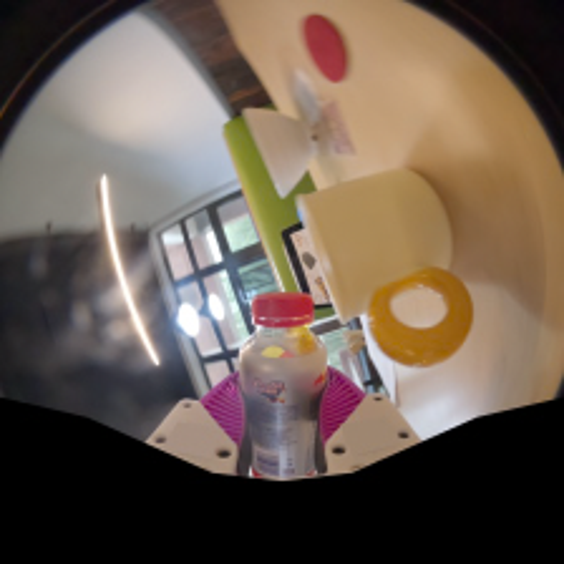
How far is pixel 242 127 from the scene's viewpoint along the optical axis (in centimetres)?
106.9

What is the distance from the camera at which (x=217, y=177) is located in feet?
8.657

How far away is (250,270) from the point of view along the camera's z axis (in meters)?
3.153

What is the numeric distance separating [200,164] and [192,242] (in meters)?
1.532

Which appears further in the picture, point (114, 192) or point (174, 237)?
point (174, 237)

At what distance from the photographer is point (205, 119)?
1301mm

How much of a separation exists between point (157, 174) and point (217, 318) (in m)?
1.763

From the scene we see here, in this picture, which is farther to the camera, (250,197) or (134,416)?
(134,416)

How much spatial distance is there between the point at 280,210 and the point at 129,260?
2868mm

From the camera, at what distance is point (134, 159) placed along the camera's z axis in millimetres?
1344

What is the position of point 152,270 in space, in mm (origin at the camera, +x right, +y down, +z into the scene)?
(-2181, -168, 3197)

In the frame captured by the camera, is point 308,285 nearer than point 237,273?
Yes

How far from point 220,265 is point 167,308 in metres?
1.187

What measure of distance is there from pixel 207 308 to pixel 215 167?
1.686 m

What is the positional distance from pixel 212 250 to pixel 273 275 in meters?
1.049

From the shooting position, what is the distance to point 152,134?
3.795 feet

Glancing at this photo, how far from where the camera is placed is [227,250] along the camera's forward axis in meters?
3.223

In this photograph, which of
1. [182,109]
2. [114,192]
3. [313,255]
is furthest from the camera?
[114,192]

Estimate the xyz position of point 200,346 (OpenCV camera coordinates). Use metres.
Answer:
(-1.339, 1.053, 3.259)

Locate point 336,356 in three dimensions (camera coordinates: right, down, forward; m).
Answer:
(0.737, 1.056, 2.896)

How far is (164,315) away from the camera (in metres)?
3.159

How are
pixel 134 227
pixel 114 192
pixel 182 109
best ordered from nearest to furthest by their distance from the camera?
pixel 182 109, pixel 114 192, pixel 134 227

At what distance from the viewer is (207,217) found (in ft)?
10.844
